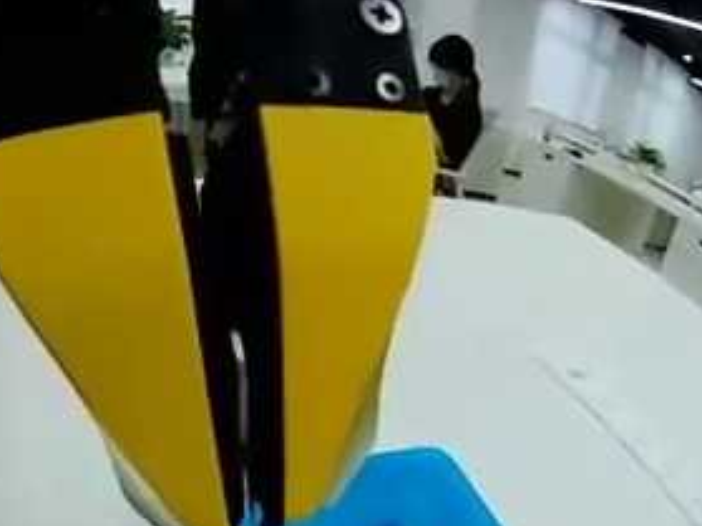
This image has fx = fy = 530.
Which is the more faraway one, point (305, 137) or point (645, 507)?
Point (645, 507).
In the actual world, point (69, 391) is how far from point (16, 323)?
9.2 centimetres.
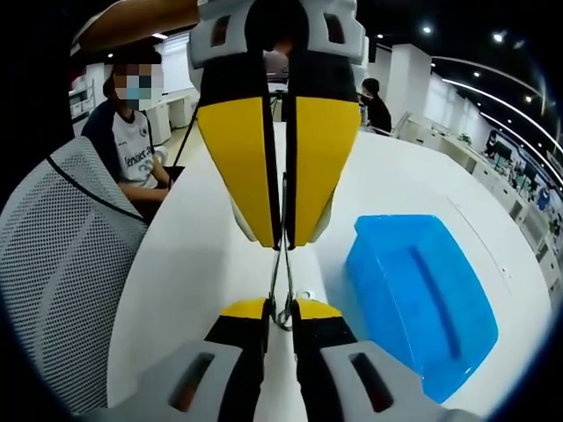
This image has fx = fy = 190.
Which is the more faraway one, the person located at (132, 145) or point (160, 314)?
The person located at (132, 145).
In the actual world, point (435, 201) is how far from the person located at (132, 145)?
95.1 centimetres.
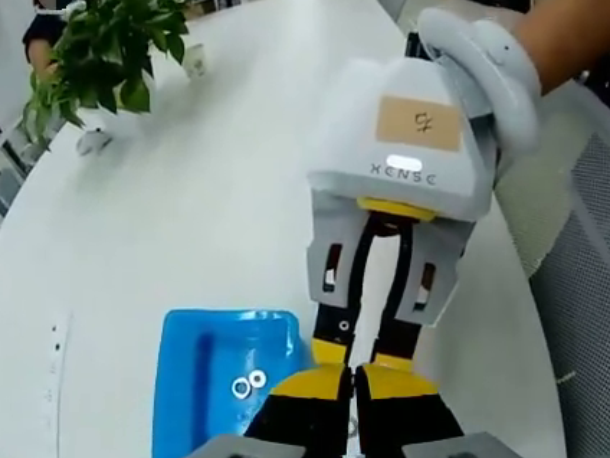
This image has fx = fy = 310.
Which is the more faraway one, point (259, 239) or the tan sticker located at (417, 118)?
Point (259, 239).
In the actual world, point (383, 300) is how far from the tan sticker located at (417, 118)?
21.2 centimetres.
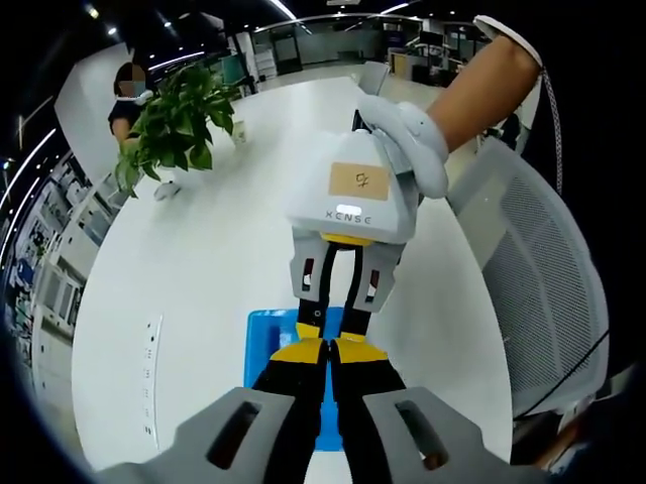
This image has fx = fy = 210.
Which is the more faraway one, the tan sticker located at (360, 180) or point (153, 207)?
Point (153, 207).
In the actual world, the tan sticker located at (360, 180) is how far from point (153, 207)?
75.2 centimetres.
